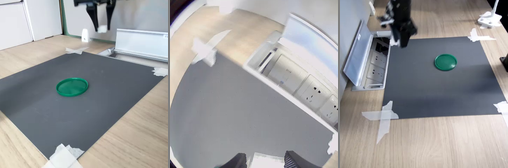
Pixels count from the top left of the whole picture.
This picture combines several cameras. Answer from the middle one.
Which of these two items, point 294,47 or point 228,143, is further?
point 294,47

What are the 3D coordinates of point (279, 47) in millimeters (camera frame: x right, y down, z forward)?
(65, -99, 303)

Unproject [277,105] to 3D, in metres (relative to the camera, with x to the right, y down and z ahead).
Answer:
(0.039, 0.036, 0.200)

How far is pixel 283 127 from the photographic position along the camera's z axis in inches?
7.53

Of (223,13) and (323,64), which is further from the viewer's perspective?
(223,13)

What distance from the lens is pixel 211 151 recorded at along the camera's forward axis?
184 millimetres

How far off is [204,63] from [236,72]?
0.078 m

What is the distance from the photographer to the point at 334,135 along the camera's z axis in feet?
0.590

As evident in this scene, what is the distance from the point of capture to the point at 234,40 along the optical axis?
0.757ft

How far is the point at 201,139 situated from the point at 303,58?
0.270 metres

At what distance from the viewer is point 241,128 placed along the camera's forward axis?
193mm

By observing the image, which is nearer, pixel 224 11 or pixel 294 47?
pixel 294 47

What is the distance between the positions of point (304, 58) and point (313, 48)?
1.39 inches

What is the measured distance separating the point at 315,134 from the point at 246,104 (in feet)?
0.466

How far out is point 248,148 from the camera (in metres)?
0.185

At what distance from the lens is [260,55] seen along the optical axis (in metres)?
0.226

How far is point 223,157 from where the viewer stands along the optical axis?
18.1cm

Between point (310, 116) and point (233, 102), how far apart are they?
0.138m

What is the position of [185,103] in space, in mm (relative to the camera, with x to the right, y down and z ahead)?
(-151, 36, 206)

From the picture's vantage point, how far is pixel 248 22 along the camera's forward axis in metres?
0.242

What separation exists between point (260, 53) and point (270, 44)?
0.031 metres
